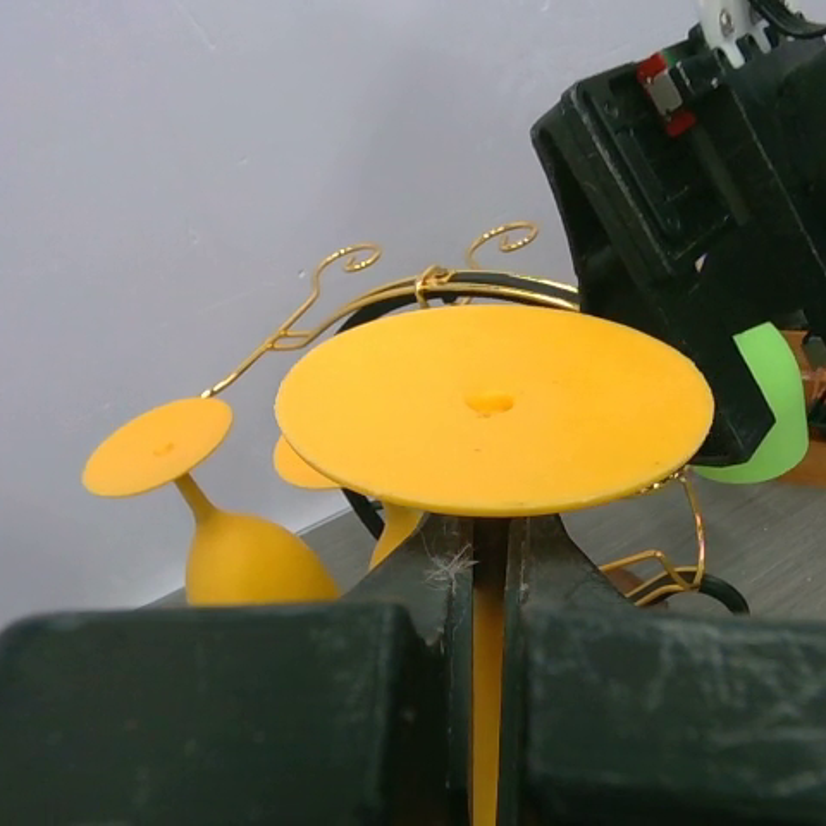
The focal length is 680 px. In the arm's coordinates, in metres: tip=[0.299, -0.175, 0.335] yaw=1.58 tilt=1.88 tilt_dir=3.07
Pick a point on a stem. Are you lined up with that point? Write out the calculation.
Stem: pixel (191, 491)
Going straight down, the gripper lands at: (489, 492)
Offset right in the image ≈ -0.180 m
Offset up in the image ≈ 0.156 m
Image right, in the arm's axes = (cos(yaw), sin(yaw)) = (cos(1.58), sin(1.58)) = (-0.009, 1.000)
Image up, in the arm's axes = (-sin(yaw), cos(yaw)) = (-1.000, -0.009)
Move = offset right × image right + offset up × image up = -0.180 × (-0.009, 1.000) + 0.156 × (-1.000, -0.009) = (-0.154, -0.181) m
Goal = tip + move = (0.299, -0.175) + (-0.154, -0.181) = (0.145, -0.356) m
Length of the move = √((-0.154)² + (-0.181)²) = 0.238 m
Lined up (within 0.02 m)? 0.238 ≥ 0.02, so no
